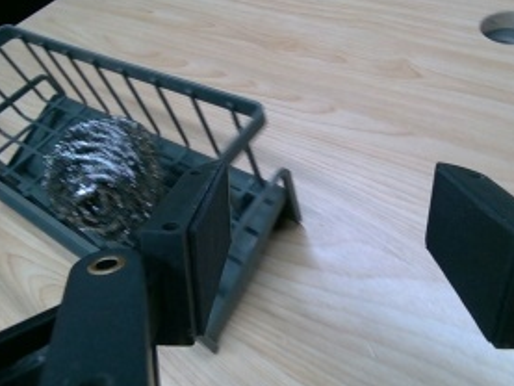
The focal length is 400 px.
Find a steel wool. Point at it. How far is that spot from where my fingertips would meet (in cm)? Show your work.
Where the fingertips would meet: at (328, 201), depth ≈ 11.2 cm
Steel wool: at (101, 177), depth ≈ 18.3 cm
Forward = object depth - fingertip depth = 18.3 - 11.2 = 7.1 cm
Right of the fingertips ≈ -9.8 cm
Down from the fingertips ≈ -0.7 cm
Distance = √(forward² + right² + down²) = √(7.1² + (-9.8)² + (-0.7)²) = 12.1 cm
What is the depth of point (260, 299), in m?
0.236
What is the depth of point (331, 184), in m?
0.277
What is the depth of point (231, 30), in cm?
41.6
